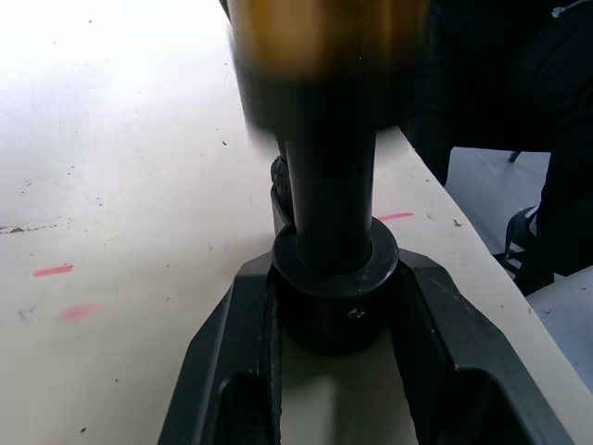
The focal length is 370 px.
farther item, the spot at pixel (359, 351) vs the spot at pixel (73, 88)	The spot at pixel (73, 88)
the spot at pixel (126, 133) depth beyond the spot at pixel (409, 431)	9 centimeters
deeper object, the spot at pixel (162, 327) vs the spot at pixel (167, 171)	The spot at pixel (167, 171)
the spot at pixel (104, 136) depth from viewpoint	17 centimeters
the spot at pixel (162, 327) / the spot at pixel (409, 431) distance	7 centimeters
